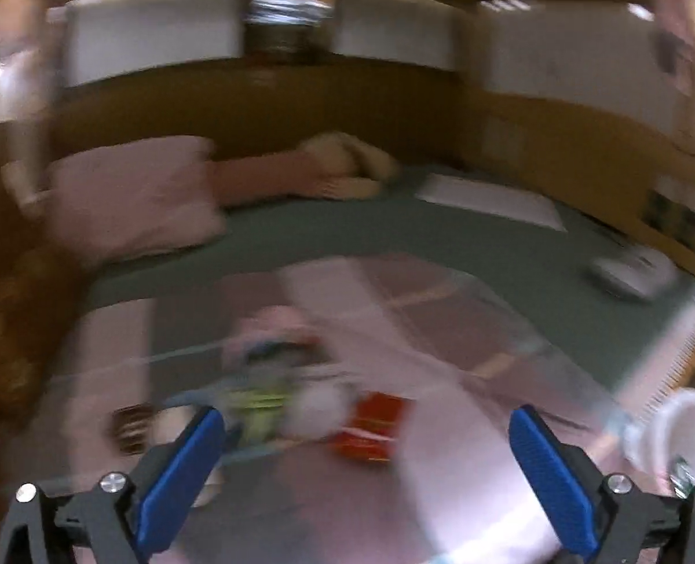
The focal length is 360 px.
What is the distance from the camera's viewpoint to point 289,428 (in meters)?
0.360

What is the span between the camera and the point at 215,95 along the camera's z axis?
1.172 m

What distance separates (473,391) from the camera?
0.434 meters

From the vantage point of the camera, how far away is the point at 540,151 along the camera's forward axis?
1311 mm

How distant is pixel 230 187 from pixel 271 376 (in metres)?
0.810

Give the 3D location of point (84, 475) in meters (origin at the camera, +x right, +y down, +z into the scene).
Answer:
(-0.317, 0.217, 0.288)

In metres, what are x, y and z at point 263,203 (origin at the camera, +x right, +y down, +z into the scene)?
(-0.267, -0.249, 1.090)

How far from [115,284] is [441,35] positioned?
1.768 meters

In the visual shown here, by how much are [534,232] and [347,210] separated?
1.868 ft

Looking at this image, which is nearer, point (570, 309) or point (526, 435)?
point (526, 435)

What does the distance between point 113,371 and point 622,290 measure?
1.011 m

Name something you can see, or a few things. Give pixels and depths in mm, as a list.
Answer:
- red packet (373, 430): 359 mm
- pink blanket (437, 487): 315 mm

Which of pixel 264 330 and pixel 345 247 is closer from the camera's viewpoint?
pixel 264 330

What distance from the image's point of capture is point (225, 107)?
3.968ft

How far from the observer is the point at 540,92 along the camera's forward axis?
125.1 cm

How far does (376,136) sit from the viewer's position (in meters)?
1.541

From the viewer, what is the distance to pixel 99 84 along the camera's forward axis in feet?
3.162

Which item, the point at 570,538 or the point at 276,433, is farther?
the point at 276,433
